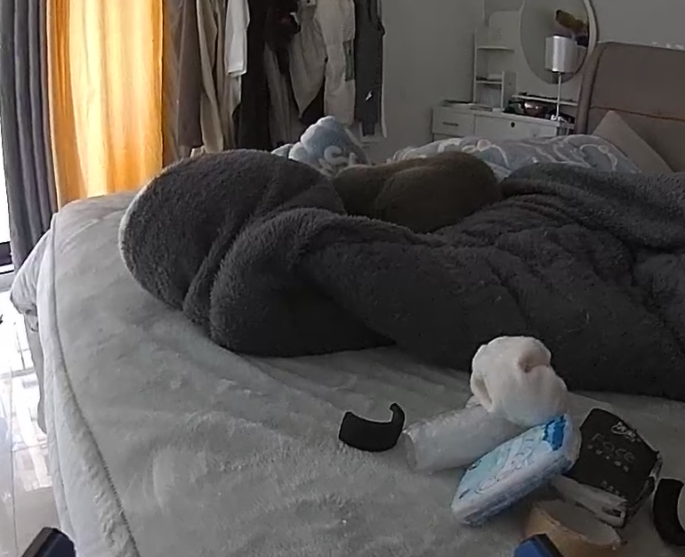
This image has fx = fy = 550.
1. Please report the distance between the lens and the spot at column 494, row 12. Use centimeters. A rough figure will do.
259 centimeters
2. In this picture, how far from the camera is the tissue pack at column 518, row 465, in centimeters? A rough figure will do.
26 centimeters
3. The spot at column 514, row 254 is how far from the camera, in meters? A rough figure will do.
0.53 meters
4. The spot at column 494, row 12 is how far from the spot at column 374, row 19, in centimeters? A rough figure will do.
94 centimeters
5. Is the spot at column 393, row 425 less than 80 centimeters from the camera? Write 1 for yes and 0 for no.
1
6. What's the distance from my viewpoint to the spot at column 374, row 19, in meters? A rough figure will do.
2.05 meters
